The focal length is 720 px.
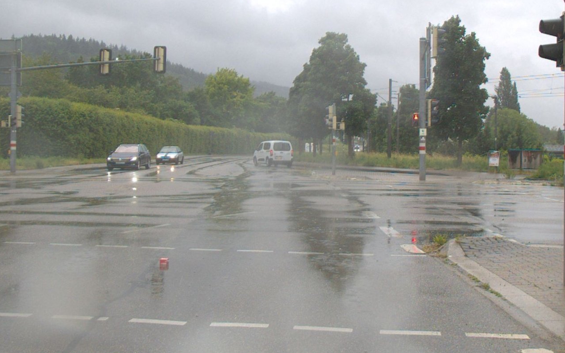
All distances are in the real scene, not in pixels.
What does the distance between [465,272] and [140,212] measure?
28.7 feet

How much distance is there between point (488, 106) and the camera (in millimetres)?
46300

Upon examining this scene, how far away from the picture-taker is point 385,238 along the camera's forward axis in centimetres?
1134

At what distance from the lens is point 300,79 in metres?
64.4

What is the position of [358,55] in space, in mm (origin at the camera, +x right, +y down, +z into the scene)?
(5856, -8802, 54398)

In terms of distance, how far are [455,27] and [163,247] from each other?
37.4 metres

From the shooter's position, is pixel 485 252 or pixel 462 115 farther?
pixel 462 115

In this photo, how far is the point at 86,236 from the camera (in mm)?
11826

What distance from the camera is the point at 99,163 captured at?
49.1m

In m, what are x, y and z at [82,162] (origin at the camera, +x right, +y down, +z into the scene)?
(-12.80, -0.85, 45.97)

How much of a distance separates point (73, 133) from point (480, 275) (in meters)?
46.2

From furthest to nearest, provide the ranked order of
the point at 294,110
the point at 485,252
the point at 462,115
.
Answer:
the point at 294,110 → the point at 462,115 → the point at 485,252

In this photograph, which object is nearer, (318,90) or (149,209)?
(149,209)

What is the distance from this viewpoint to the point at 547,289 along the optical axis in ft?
24.9

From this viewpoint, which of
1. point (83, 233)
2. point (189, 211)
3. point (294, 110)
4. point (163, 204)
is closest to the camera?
point (83, 233)

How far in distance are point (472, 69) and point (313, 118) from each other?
13.7 metres

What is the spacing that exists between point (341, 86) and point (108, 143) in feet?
61.5

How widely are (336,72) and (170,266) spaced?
153 feet

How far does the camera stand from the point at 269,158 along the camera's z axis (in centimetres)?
5062

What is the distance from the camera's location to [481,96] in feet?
149

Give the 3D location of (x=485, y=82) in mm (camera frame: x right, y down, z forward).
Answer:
(13102, -5795, 45791)

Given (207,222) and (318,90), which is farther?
(318,90)

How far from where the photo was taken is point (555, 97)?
7.65m
